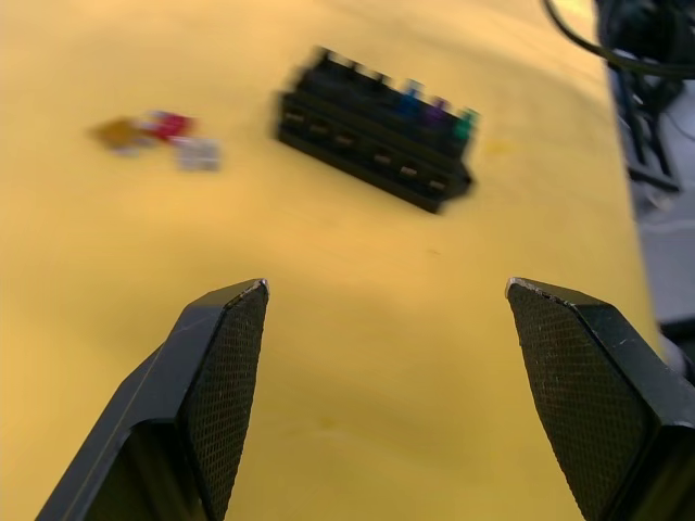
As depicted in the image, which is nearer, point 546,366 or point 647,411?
point 647,411

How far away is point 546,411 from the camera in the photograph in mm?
84

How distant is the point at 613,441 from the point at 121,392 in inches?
2.92

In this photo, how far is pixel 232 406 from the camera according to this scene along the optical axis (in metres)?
0.075

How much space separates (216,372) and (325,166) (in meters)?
0.166

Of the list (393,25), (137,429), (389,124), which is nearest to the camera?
(137,429)

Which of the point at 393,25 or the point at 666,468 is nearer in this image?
the point at 666,468

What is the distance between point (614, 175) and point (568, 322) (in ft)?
0.831

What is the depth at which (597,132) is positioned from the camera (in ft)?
0.994

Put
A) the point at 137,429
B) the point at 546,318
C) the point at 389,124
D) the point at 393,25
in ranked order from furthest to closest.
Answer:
the point at 393,25 → the point at 389,124 → the point at 546,318 → the point at 137,429

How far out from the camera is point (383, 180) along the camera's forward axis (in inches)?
8.46

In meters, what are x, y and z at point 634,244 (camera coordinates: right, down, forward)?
(0.167, -0.006, 0.243)

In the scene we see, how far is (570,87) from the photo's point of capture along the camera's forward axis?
1.074ft

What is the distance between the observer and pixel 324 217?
0.202 meters

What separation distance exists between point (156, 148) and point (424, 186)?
0.128m

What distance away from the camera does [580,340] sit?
7.2 centimetres

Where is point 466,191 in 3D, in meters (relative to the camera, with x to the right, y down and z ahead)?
(0.066, -0.035, 0.233)

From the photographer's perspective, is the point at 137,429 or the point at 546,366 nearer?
the point at 137,429

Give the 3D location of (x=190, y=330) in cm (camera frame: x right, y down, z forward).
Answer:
(-2.6, 1.2, 7.1)

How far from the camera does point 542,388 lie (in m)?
0.087

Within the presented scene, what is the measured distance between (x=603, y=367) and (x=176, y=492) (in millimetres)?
67

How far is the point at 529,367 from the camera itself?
0.310 feet
